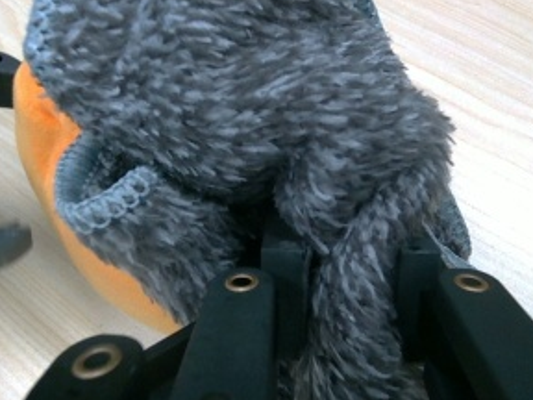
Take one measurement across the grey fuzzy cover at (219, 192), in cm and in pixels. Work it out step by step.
True size ≈ 8.3 cm
Edges: (56, 192), (446, 192)
Apparent size = 446 - 56 = 390 px
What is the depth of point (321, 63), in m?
0.077
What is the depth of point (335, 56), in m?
0.078
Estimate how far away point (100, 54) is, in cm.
7.3
